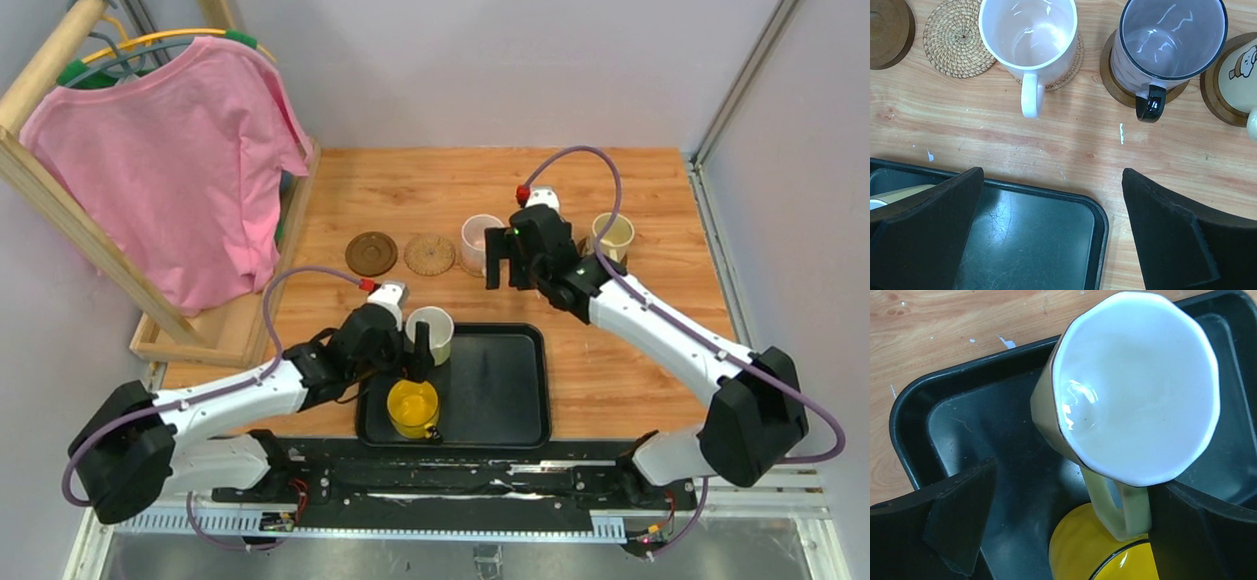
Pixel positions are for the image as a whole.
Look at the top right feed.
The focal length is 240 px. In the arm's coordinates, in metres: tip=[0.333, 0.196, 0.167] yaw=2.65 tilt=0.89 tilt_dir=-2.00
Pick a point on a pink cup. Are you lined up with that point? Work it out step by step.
Pink cup: at (1028, 36)
Spot straight below the gripper: (1065, 162)
Gap right in the image ≈ -0.047 m
Gap up in the image ≈ 0.158 m
Image right, in the arm's axes = (cos(yaw), sin(yaw)) = (cos(2.65), sin(2.65)) = (-0.882, 0.472)
Image up, in the arm's axes = (-sin(yaw), cos(yaw)) = (-0.472, -0.882)
Move = gap right · image right + gap up · image up = -0.047 · (-0.882, 0.472) + 0.158 · (-0.472, -0.882) = (-0.033, -0.162) m
New position = tip + move = (0.333, 0.196) + (-0.033, -0.162) = (0.300, 0.034) m
Distance to move = √((-0.033)² + (-0.162)²) = 0.165 m
Lined up (within 0.02 m)? 0.165 ≥ 0.02, so no
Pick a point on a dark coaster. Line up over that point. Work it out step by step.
Dark coaster: at (887, 25)
Spot straight below the gripper: (1065, 162)
Gap right in the image ≈ -0.234 m
Gap up in the image ≈ 0.179 m
Image right, in the arm's axes = (cos(yaw), sin(yaw)) = (cos(2.65), sin(2.65)) = (-0.882, 0.472)
Image up, in the arm's axes = (-sin(yaw), cos(yaw)) = (-0.472, -0.882)
Move = gap right · image right + gap up · image up = -0.234 · (-0.882, 0.472) + 0.179 · (-0.472, -0.882) = (0.122, -0.268) m
New position = tip + move = (0.333, 0.196) + (0.122, -0.268) = (0.455, -0.072) m
Distance to move = √(0.122² + (-0.268)²) = 0.294 m
Lined up before moving (within 0.02 m)? 0.294 ≥ 0.02, so no
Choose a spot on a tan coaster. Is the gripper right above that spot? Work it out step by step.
Tan coaster: at (951, 39)
Spot straight below the gripper: (1065, 162)
Gap right in the image ≈ -0.147 m
Gap up in the image ≈ 0.158 m
Image right, in the arm's axes = (cos(yaw), sin(yaw)) = (cos(2.65), sin(2.65)) = (-0.882, 0.472)
Image up, in the arm's axes = (-sin(yaw), cos(yaw)) = (-0.472, -0.882)
Move = gap right · image right + gap up · image up = -0.147 · (-0.882, 0.472) + 0.158 · (-0.472, -0.882) = (0.055, -0.209) m
New position = tip + move = (0.333, 0.196) + (0.055, -0.209) = (0.388, -0.013) m
Distance to move = √(0.055² + (-0.209)²) = 0.216 m
Lined up (within 0.02 m)? 0.216 ≥ 0.02, so no
